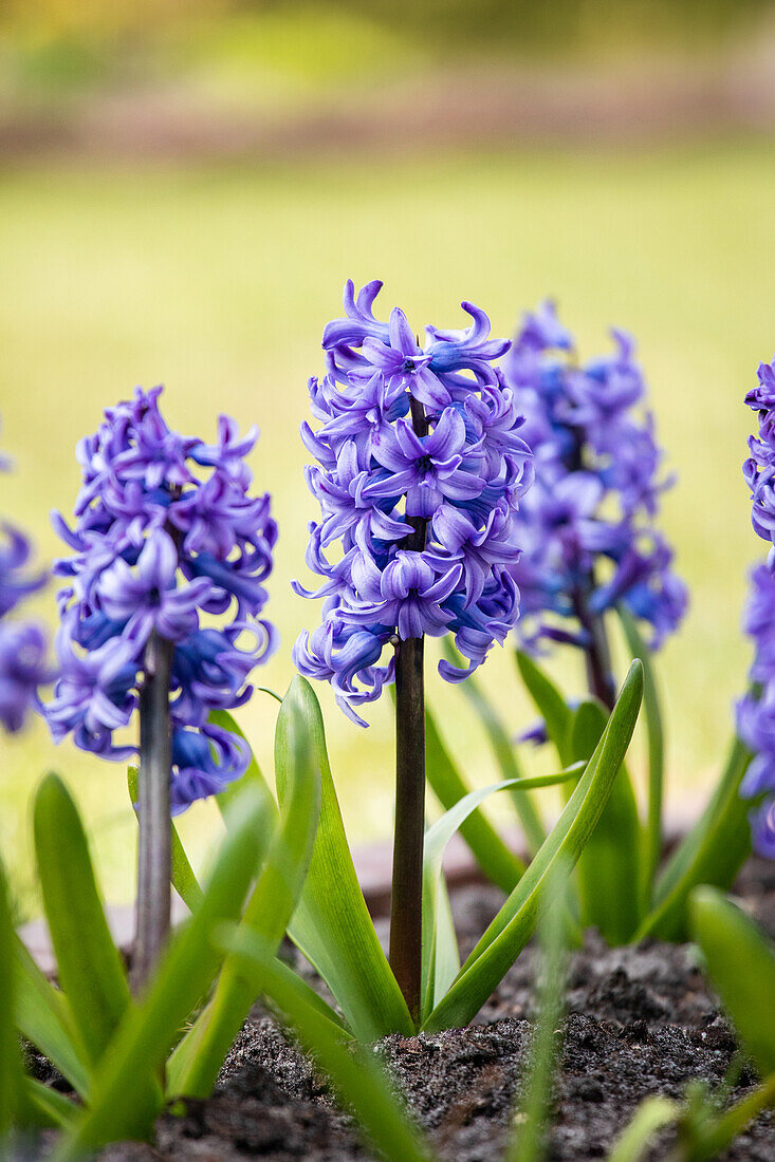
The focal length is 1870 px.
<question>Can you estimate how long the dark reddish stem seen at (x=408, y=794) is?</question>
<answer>19.2 cm</answer>
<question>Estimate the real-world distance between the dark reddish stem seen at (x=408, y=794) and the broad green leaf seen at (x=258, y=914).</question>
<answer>8.3 cm</answer>
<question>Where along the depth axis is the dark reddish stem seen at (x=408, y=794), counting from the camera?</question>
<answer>58.0 cm</answer>
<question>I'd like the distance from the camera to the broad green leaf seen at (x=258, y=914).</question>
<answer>51.3 cm</answer>
